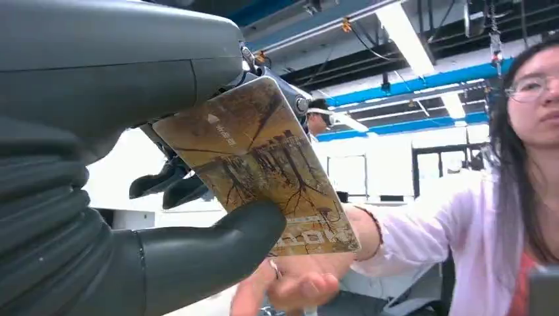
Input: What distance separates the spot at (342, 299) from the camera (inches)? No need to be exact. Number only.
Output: 101
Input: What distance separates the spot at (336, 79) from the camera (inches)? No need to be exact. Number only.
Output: 154
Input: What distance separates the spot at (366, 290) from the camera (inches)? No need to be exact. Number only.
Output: 102
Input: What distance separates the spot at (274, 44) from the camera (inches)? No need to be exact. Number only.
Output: 110
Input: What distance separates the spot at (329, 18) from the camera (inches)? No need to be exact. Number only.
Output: 96
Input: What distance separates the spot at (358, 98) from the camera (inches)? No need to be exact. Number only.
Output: 175
